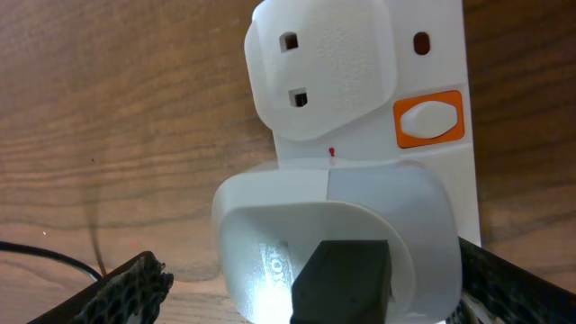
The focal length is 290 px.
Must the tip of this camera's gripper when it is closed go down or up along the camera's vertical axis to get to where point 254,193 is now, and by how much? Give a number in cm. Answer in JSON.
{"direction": "up", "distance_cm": 2.6}

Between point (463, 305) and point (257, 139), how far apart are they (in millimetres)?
99

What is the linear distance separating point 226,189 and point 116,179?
0.122m

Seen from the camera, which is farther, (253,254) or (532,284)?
(253,254)

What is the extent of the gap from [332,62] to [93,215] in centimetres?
18.2

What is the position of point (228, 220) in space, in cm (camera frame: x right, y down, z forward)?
(-1.6, 1.7, 8.3)

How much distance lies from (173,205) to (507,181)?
0.157 m

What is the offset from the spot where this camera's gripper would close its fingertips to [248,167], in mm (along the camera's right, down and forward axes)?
(-17, -31, 48)

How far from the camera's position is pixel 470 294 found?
71 millimetres

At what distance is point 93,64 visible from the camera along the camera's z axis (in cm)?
16.2

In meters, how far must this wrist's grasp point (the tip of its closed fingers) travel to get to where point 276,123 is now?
0.048

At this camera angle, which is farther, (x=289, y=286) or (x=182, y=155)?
(x=182, y=155)

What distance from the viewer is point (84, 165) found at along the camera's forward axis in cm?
18.1

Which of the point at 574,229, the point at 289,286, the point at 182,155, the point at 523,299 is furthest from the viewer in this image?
the point at 182,155

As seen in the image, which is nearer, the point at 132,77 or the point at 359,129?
the point at 359,129

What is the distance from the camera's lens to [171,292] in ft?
0.586

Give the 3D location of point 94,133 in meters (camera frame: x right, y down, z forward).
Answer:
(-0.113, -0.016, 0.173)

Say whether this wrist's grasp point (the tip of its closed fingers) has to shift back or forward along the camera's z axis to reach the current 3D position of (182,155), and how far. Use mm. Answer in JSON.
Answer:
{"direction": "forward", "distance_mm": 60}

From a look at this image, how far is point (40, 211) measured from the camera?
20.6 centimetres

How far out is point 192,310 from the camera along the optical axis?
0.176m

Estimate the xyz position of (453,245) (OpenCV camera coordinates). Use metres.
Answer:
(0.039, 0.020, 0.068)

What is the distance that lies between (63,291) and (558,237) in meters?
0.297

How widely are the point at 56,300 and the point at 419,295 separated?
0.269 metres

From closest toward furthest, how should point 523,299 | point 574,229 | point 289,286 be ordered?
point 523,299
point 289,286
point 574,229

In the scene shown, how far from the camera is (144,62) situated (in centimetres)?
15.1

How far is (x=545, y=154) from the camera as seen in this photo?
0.102m

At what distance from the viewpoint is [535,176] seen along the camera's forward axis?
0.343 ft
